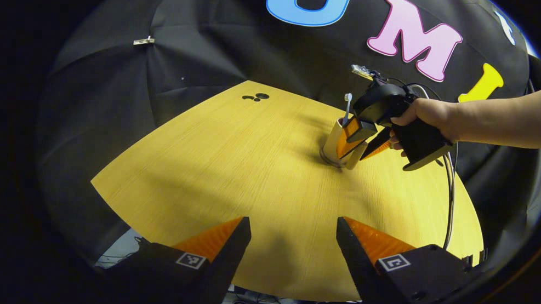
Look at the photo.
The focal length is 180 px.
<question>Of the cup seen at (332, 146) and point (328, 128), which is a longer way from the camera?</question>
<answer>point (328, 128)</answer>
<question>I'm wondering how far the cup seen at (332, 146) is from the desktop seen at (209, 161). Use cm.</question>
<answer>approx. 27cm</answer>
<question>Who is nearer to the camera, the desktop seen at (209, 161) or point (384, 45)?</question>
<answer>the desktop seen at (209, 161)</answer>
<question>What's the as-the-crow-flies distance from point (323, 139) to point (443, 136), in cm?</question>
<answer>approx. 36cm</answer>
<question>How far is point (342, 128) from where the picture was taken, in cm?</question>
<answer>approx. 35cm</answer>
